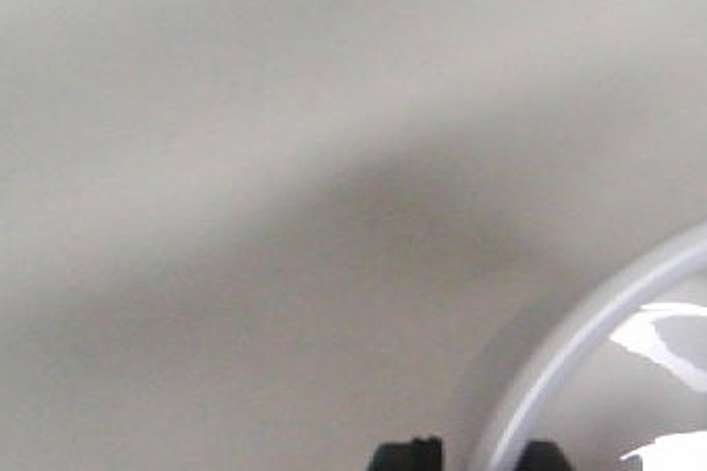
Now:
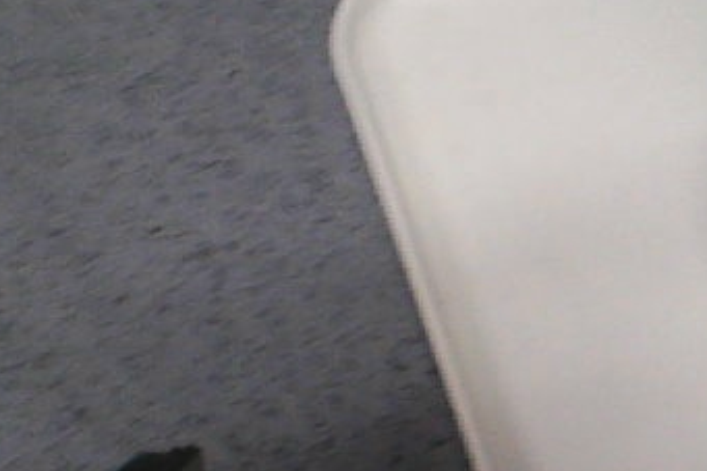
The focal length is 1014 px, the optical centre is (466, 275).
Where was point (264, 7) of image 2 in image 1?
out of view
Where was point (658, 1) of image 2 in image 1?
[247, 13]
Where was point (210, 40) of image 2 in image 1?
out of view
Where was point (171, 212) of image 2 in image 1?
out of view
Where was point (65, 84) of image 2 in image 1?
out of view
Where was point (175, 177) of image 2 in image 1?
out of view
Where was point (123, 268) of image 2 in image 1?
out of view
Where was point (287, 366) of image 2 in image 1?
out of view
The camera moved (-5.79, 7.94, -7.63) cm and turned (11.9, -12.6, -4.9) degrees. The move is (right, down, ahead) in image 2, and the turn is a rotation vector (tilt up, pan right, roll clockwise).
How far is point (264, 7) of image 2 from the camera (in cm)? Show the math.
In image 1: out of view, so can't triangulate
Estimated depth ≈ 34.2 cm
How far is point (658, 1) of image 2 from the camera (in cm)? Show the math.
In image 1: (247, 13)
Lens distortion: small
Without the rotation = (247, 13) rotated by (-11.9, 12.6, 4.9) degrees = (490, 225)
Parallax in y = 225 − 1 = 224 px
Pixels from centre = 225 − 275 = -50 px
Depth = (focal length × move down − pixels from centre × move ahead) ÷ parallax = (1014 × 7.94 − (-50) × (-7.63)) ÷ 224 = (8051.16 − 381.5) ÷ 224 = 7669.66 ÷ 224 = 34.2 cm
